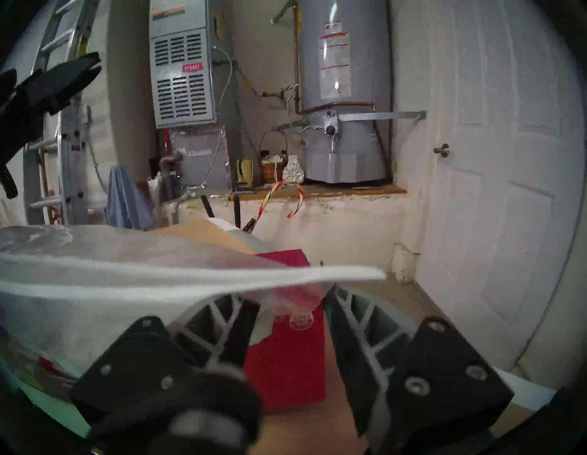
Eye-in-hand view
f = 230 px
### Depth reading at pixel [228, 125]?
Somewhere near 4.8 ft.

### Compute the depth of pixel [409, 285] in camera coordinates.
I'd say 4.6 ft.

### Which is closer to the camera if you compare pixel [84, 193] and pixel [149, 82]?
Pixel [84, 193] sits closer.

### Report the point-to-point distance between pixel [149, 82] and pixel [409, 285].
They're about 7.8 ft apart.

